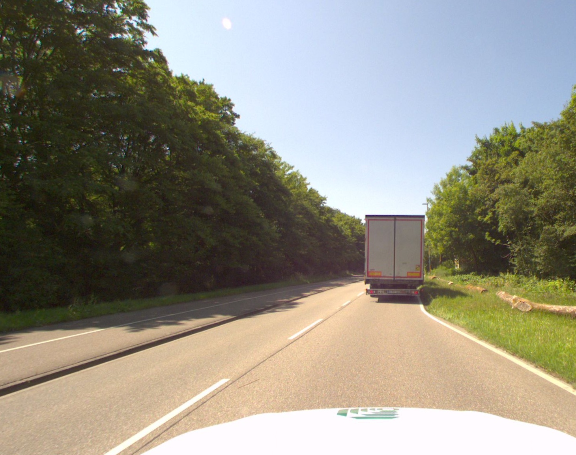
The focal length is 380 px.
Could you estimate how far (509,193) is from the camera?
65.8ft

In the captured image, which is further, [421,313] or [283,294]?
[283,294]

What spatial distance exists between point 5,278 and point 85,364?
43.8 feet

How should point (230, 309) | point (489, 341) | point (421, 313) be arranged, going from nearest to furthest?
point (489, 341), point (421, 313), point (230, 309)

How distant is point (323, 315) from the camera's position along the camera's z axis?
1208 centimetres

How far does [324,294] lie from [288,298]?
3.84 m

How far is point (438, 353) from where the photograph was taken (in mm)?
6016

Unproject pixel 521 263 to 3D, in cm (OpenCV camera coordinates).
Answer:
(1769, 261, 2603)

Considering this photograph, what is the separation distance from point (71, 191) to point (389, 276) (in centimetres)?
1324

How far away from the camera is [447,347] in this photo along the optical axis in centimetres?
644

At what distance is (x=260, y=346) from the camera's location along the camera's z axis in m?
7.62

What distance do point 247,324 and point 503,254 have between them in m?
28.0

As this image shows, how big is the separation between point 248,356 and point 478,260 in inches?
1393

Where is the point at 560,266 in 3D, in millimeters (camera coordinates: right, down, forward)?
(15569, 2066, 19180)

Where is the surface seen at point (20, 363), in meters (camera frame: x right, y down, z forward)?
(-4.64, 2.44, 7.75)

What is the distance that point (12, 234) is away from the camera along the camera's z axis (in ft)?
54.0

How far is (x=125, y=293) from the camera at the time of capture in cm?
2214

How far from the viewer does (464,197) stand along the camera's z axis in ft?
105

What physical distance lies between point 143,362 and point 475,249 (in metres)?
37.1

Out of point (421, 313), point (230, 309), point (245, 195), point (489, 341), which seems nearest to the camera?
point (489, 341)

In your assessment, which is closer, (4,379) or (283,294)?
(4,379)

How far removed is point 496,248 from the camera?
3099 cm
